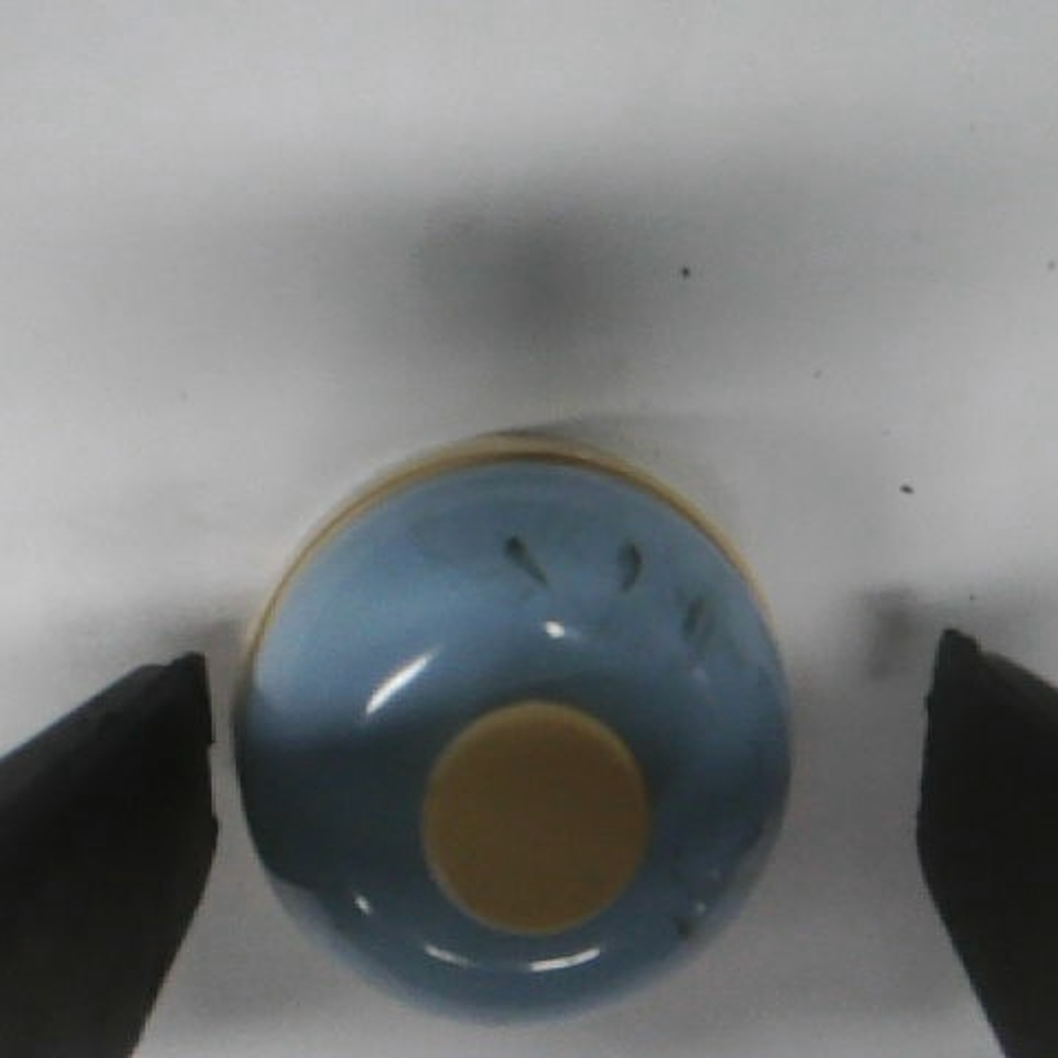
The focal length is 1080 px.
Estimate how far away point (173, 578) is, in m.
0.132
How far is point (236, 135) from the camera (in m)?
0.131
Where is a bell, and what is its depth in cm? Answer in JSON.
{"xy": [514, 761], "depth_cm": 9.6}
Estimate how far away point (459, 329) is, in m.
0.134
